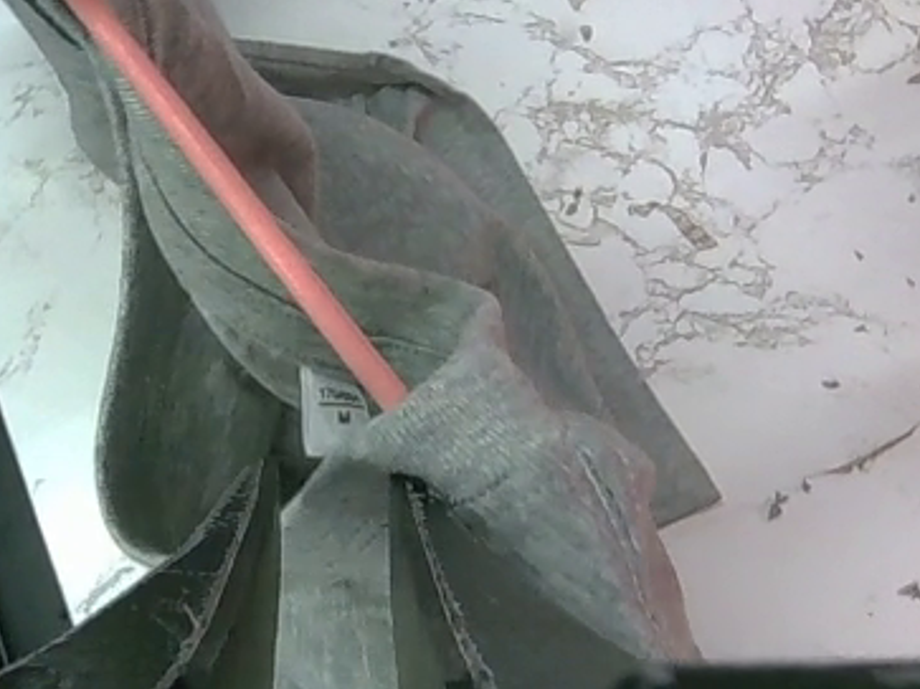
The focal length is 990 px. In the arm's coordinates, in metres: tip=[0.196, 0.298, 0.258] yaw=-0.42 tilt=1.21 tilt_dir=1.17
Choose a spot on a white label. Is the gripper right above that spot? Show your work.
White label: pixel (333, 411)
Where the gripper would land: (335, 494)
Error right in the picture ≈ -0.001 m
Error up in the picture ≈ 0.022 m
Picture right, in the arm's axes = (cos(yaw), sin(yaw)) = (cos(-0.42), sin(-0.42)) = (0.913, -0.408)
Picture up, in the arm's axes = (-sin(yaw), cos(yaw)) = (0.408, 0.913)
Move = error right × picture right + error up × picture up = -0.001 × (0.913, -0.408) + 0.022 × (0.408, 0.913) = (0.008, 0.020) m
New position = tip + move = (0.196, 0.298) + (0.008, 0.020) = (0.204, 0.318) m
Length of the move = √(0.008² + 0.020²) = 0.022 m
Lined up (within 0.02 m)? 0.022 ≥ 0.02, so no
